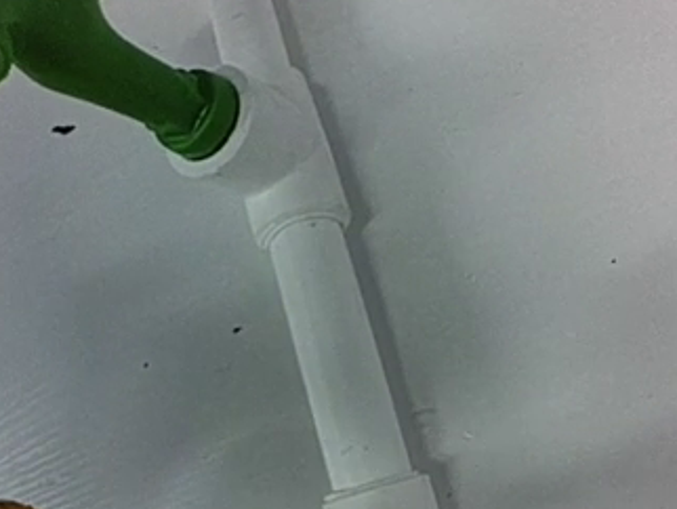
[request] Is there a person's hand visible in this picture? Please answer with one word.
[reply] No
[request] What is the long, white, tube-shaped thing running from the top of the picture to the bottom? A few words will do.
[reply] A white plastic-looking pipe
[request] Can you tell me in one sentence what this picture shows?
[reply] A white pipe with a tee-shaped fitting lies against a pale grey surface, with a curved green piece plugged into the fitting's side opening.
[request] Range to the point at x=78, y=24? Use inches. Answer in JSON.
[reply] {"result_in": 6.6}
